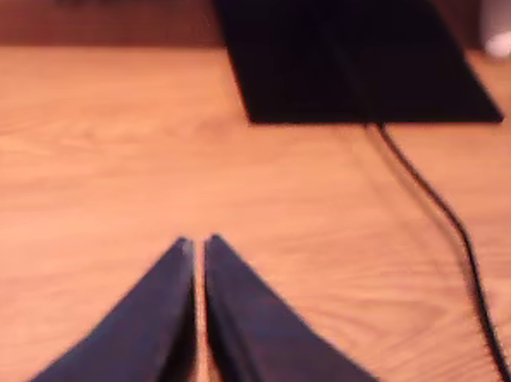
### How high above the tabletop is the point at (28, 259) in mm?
0 mm

